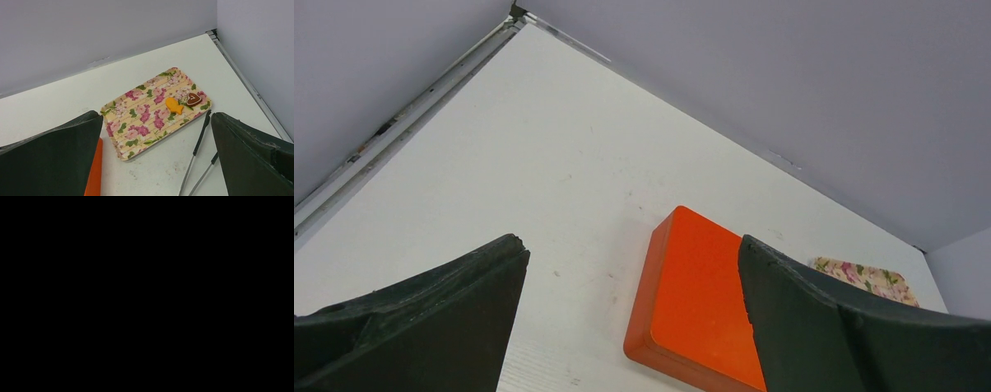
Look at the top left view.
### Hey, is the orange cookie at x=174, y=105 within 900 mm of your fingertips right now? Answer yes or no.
Yes

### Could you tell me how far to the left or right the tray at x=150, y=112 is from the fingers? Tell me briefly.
From here, 22 mm left.

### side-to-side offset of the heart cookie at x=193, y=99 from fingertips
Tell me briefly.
Estimate: 103 mm right.

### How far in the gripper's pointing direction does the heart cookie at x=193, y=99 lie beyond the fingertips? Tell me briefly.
258 mm ahead.

